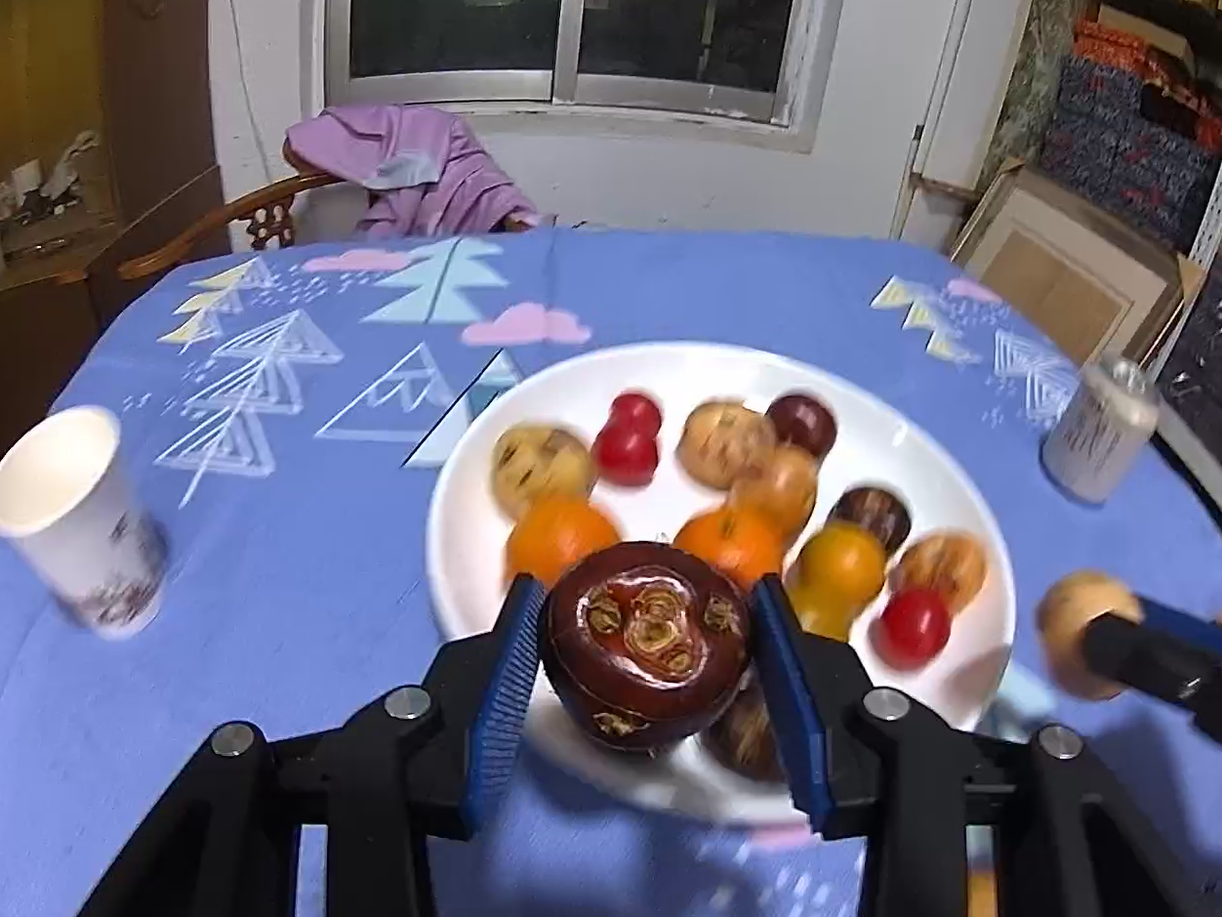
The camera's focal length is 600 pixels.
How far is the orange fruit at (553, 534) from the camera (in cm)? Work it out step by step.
Actual size ~ 3.9 cm
Edges: (505, 566), (597, 507)
Apparent size = sqrt((597 - 505)**2 + (566 - 507)**2) = 109 px
Depth = focal length * actual size / apparent size = 600 * 3.9 / 109 = 21.5 cm
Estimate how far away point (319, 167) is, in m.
0.850
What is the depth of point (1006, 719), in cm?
21.3
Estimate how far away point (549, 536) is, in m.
0.203
